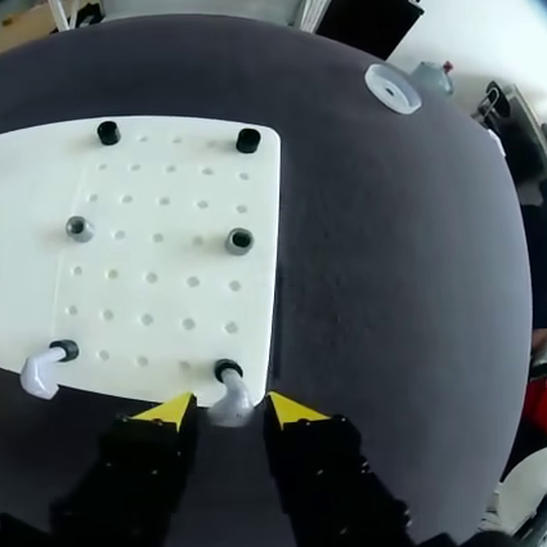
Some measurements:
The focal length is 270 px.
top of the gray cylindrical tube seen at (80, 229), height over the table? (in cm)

1.7 centimetres

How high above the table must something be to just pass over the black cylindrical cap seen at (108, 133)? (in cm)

1.8 centimetres

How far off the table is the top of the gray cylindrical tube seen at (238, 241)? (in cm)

1.7 centimetres

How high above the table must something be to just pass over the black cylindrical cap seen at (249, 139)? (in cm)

1.9 centimetres

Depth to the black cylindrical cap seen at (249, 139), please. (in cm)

12.9 centimetres

